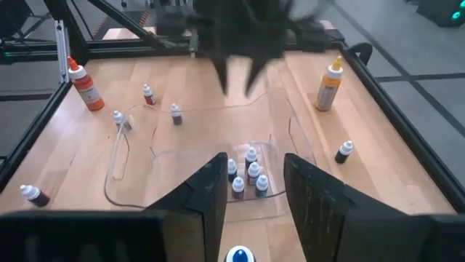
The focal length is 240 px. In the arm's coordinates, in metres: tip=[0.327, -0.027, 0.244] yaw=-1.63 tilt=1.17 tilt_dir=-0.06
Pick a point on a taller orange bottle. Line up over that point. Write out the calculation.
Taller orange bottle: pixel (330, 84)
Where the gripper would land: below the image
Gap right in the image ~ 0.179 m
Gap up in the image ~ 0.331 m
Image right, in the arm's axes = (cos(yaw), sin(yaw)) = (cos(-1.63), sin(-1.63)) = (-0.059, -0.998)
Image up, in the arm's axes = (-sin(yaw), cos(yaw)) = (0.998, -0.059)
Move = gap right * image right + gap up * image up = 0.179 * (-0.059, -0.998) + 0.331 * (0.998, -0.059) = (0.320, -0.198) m
Target = tip + move = (0.327, -0.027) + (0.320, -0.198) = (0.647, -0.225) m
Length of the move = sqrt(0.320**2 + (-0.198)**2) = 0.376 m
Lined up before moving (within 0.02 m)? 0.376 >= 0.02, so no
